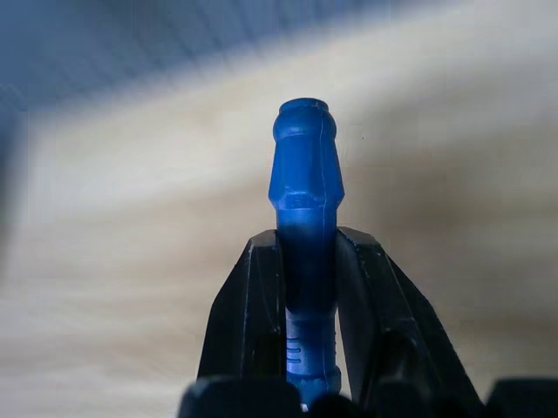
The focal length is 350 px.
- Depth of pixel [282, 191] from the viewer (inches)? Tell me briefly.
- Depth: 3.8 inches.
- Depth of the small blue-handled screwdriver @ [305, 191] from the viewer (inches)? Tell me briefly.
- Depth: 3.7 inches.
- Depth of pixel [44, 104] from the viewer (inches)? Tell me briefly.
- Depth: 12.9 inches.
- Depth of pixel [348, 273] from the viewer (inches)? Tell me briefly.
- Depth: 3.3 inches.
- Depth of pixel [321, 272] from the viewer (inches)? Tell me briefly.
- Depth: 3.8 inches.
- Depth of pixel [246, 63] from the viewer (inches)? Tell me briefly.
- Depth: 11.1 inches.
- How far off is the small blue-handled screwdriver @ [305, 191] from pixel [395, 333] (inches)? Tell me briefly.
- Roughly 1.7 inches in a straight line.
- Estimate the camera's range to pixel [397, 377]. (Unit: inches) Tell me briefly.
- I'd estimate 2.6 inches.
